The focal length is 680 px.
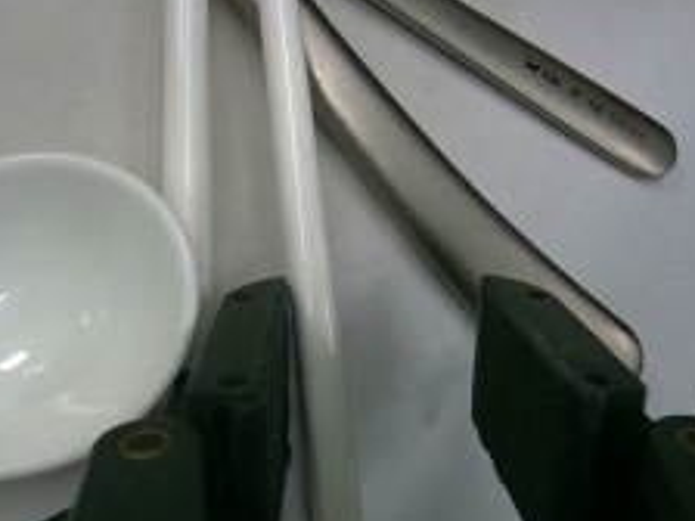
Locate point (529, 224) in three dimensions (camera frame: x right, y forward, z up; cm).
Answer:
(3.5, 13.0, 0.7)

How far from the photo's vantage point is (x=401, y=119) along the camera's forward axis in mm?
122

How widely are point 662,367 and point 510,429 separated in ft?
0.218

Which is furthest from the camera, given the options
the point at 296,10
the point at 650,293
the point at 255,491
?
the point at 650,293

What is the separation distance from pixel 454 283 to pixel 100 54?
0.073 m

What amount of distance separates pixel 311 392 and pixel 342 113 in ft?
0.167

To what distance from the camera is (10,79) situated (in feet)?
0.361

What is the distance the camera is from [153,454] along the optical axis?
61 millimetres

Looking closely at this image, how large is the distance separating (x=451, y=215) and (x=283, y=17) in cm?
4.4

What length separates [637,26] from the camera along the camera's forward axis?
0.150 m

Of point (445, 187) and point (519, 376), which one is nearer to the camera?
point (519, 376)

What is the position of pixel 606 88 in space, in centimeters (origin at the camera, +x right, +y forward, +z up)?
(5.4, 14.4, 3.6)

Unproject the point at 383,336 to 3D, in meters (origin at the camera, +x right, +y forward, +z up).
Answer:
(0.006, 0.117, -0.013)

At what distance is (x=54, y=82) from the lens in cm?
11.2

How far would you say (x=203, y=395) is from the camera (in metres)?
0.067

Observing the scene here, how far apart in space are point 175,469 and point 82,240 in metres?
0.040

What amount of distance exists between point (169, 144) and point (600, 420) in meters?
0.078

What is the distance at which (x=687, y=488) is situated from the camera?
0.055 meters

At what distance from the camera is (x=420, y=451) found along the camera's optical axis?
11.4 cm

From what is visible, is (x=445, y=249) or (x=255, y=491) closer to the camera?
(x=255, y=491)

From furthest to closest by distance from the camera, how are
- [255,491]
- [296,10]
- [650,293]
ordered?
[650,293] > [296,10] > [255,491]

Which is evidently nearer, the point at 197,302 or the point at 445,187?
the point at 197,302

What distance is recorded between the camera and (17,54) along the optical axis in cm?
11.1
